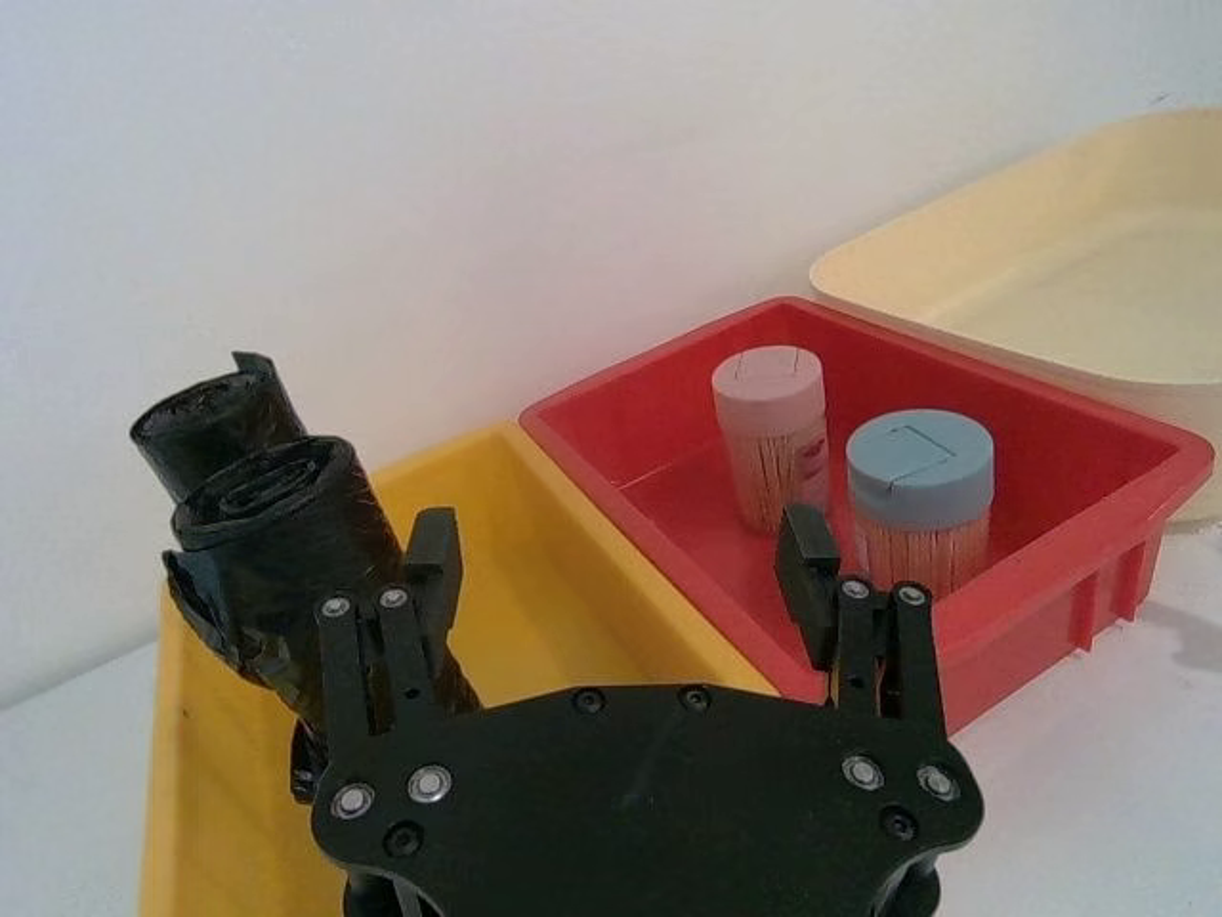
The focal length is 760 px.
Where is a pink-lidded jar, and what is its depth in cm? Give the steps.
Location: (768, 430)
Opposite edges: (724, 445), (826, 433)
Size in pixels = √((826 − 724)² + (445 − 433)²) = 103 px
Actual size ≈ 4.5 cm
Depth = focal length × actual size ÷ size in pixels = 760 × 4.5 ÷ 103 = 33.2 cm
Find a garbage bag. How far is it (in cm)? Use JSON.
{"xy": [289, 522], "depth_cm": 17.3}
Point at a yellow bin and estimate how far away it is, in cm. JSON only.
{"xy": [556, 575], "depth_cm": 36.4}
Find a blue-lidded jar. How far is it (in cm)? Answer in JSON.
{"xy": [921, 488], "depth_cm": 24.7}
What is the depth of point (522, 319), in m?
0.444
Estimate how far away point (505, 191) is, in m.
0.412
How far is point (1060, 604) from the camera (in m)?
0.250
